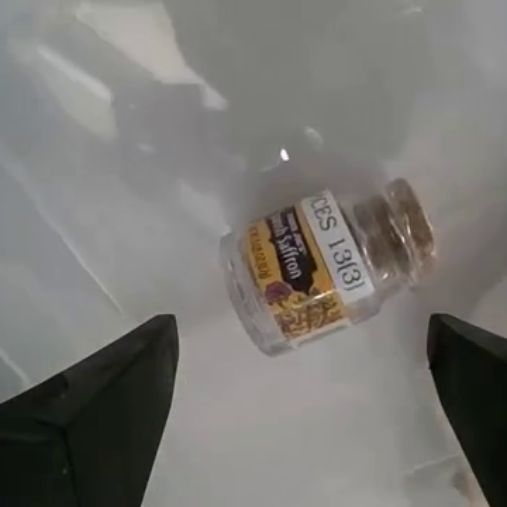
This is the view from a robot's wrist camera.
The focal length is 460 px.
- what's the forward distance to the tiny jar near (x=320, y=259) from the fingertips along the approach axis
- 0.7 in
